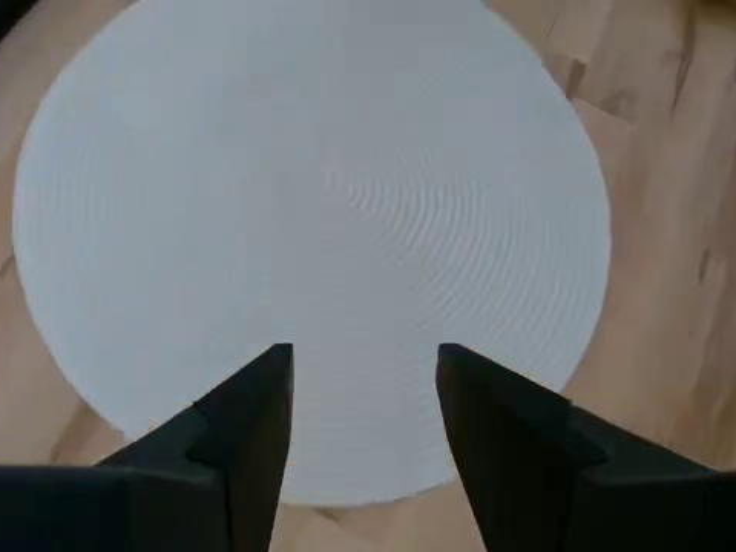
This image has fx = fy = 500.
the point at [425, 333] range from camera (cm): 29
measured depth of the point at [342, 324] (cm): 29
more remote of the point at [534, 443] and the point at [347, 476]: point at [347, 476]
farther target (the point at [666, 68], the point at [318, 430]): point at [666, 68]
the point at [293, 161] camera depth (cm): 31
